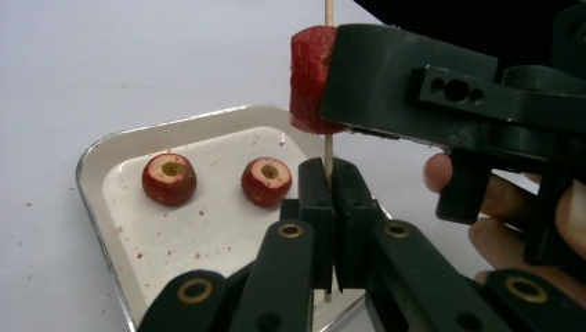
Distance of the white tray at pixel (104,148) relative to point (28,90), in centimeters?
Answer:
About 8.7 cm, straight-line.
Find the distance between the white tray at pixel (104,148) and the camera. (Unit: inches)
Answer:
That's 6.6 in.
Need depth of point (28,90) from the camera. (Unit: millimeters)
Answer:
200 mm from the camera.
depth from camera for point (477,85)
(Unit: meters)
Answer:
It's 0.071 m away.
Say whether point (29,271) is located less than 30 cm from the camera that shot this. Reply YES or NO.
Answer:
YES.
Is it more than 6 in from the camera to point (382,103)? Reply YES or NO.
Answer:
NO.
